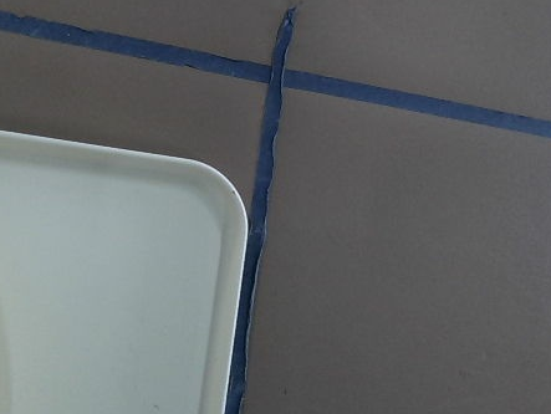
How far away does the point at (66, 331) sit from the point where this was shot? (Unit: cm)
~27.8cm
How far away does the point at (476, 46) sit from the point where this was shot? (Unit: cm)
~34.5cm
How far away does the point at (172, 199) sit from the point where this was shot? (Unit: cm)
~29.2cm
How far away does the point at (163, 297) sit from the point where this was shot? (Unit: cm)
~29.0cm
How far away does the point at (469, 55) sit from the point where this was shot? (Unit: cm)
~34.3cm
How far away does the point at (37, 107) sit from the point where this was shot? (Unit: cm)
~27.9cm
